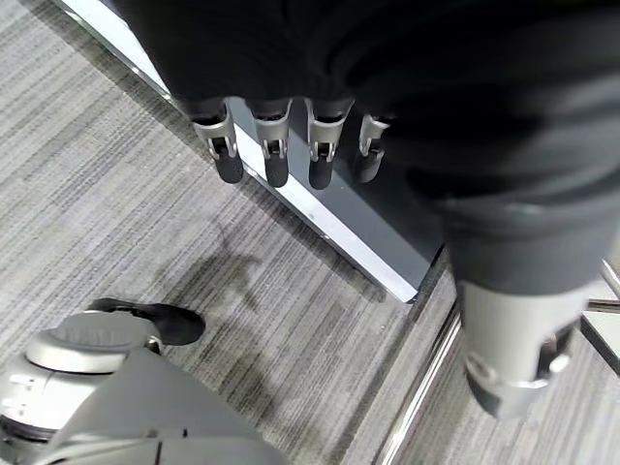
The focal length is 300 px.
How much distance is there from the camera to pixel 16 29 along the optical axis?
508 mm

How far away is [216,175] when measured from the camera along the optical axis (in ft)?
2.007

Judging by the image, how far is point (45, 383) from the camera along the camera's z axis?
0.222m

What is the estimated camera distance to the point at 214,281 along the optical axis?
59.4 centimetres

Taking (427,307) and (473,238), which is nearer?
(473,238)

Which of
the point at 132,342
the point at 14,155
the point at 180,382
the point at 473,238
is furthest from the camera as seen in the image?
the point at 14,155

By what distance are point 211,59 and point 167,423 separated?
16.7 centimetres

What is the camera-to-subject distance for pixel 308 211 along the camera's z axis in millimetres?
515

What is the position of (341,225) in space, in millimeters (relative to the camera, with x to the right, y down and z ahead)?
(45, -44, 533)

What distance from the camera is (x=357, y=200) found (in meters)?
0.551

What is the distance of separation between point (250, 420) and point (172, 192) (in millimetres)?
472

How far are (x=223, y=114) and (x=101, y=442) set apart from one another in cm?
15.8

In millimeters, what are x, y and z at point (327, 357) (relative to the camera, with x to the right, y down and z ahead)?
(26, 239, 669)

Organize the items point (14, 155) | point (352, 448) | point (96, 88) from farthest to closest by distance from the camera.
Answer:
point (352, 448) > point (96, 88) > point (14, 155)

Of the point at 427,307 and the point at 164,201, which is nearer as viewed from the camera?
the point at 164,201

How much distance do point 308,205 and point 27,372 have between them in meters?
0.392

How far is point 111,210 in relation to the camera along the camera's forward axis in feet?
1.777

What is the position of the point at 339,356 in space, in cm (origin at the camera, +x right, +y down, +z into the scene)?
(5.2, 23.8, 67.9)

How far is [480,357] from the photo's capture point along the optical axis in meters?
0.084

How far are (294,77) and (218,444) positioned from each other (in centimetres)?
16.0

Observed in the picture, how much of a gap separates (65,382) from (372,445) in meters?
0.661

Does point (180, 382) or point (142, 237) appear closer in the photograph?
point (180, 382)

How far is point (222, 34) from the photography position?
0.213 ft
